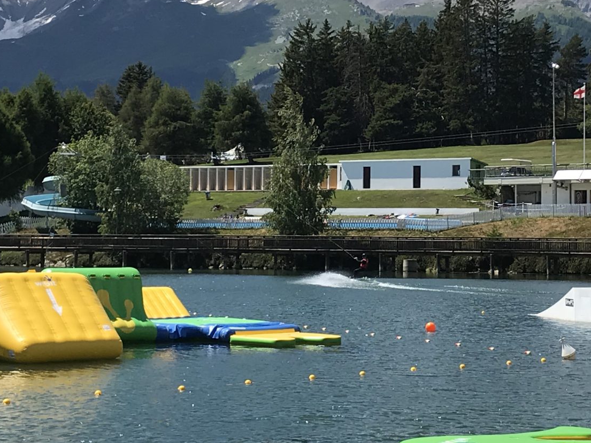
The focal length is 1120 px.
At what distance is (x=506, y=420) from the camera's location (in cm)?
2776

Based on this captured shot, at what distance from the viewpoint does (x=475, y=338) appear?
4545 centimetres

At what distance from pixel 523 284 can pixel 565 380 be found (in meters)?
41.6

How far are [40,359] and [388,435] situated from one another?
1428 cm

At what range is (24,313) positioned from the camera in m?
36.7

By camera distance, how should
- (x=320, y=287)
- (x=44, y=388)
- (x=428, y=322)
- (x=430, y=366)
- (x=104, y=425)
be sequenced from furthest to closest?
(x=320, y=287) > (x=428, y=322) > (x=430, y=366) > (x=44, y=388) > (x=104, y=425)

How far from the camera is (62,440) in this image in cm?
2511

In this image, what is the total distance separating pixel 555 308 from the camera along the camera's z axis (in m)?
53.2

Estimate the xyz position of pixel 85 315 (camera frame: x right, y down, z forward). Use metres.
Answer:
(-7.00, 3.14, 37.87)

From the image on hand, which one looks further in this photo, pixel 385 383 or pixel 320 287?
pixel 320 287

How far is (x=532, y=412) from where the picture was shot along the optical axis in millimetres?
28831

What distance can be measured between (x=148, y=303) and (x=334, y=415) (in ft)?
66.8

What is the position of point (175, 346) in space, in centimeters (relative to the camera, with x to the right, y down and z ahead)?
(-439, 460, 4170)

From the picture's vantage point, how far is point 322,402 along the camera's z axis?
30132 mm

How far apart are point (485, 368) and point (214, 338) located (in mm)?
10894

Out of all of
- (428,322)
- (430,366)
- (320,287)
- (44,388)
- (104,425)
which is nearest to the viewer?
(104,425)

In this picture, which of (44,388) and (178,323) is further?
(178,323)

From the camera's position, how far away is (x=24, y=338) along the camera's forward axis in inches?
1411

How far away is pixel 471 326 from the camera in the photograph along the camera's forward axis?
165ft

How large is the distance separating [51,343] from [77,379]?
296 cm

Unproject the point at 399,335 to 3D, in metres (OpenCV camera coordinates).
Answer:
(4.30, 4.70, 46.36)

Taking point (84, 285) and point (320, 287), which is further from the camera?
point (320, 287)

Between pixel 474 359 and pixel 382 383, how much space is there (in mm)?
6940
